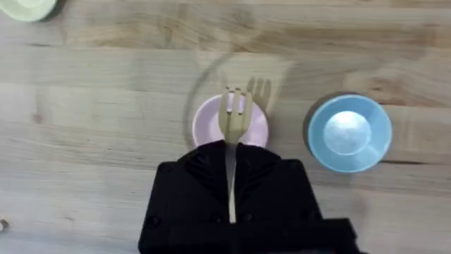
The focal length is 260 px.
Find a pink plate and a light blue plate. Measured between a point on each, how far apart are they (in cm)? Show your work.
Pink plate: pixel (207, 133), depth: about 27.5 cm
Light blue plate: pixel (349, 125), depth: about 25.8 cm
Gap across the image: about 14.4 cm
Depth gap = 27.5 - 25.8 = 1.7 cm
Straight-line distance = sqrt(gap across the image^2 + depth gap^2) = sqrt(14.4^2 + 1.7^2) = 14.5 cm
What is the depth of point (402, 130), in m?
0.26
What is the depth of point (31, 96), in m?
0.30
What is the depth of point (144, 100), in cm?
28.3
